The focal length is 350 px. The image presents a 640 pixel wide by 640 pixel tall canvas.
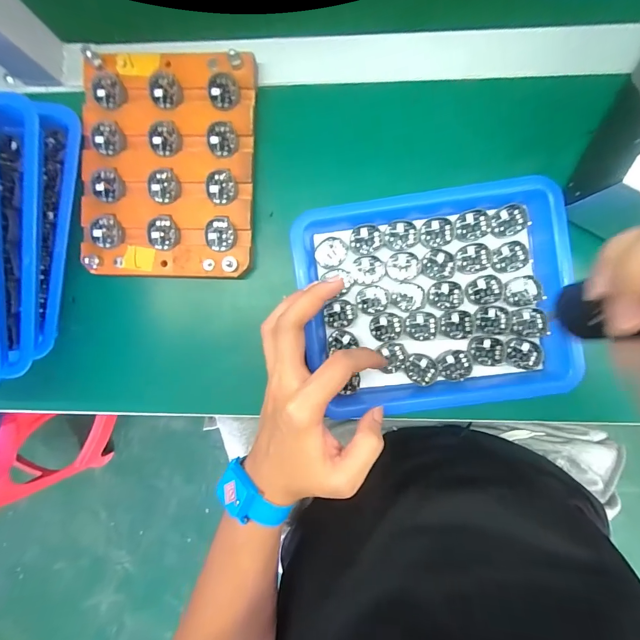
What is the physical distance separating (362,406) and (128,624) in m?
1.431

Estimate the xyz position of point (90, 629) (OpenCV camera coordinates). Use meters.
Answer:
(-0.758, 1.021, 1.171)

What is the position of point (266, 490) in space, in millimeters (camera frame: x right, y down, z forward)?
(-40, 129, 269)

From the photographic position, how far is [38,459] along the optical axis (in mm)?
1192

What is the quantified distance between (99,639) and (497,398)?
1590 mm

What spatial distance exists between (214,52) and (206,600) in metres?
0.456

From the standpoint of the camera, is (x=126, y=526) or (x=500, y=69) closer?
(x=500, y=69)

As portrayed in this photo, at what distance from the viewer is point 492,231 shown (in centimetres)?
29.5

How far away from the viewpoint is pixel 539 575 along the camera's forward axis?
0.233 m

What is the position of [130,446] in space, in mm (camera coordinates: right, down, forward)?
(-616, 411, 1155)

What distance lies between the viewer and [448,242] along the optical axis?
297mm

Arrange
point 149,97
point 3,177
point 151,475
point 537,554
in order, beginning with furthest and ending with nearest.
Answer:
point 151,475 > point 149,97 > point 3,177 > point 537,554

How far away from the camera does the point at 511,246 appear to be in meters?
0.293

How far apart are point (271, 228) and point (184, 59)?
157 mm

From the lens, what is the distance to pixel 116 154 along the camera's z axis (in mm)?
303

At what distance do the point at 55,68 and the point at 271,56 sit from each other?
0.620 feet

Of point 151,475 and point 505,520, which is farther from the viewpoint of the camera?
point 151,475

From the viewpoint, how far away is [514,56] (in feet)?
1.053

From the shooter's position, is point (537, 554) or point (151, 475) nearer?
point (537, 554)

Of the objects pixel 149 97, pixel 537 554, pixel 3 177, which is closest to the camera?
pixel 537 554

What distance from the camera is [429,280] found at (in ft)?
0.979

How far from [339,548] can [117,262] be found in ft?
1.012

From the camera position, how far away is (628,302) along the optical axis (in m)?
0.146
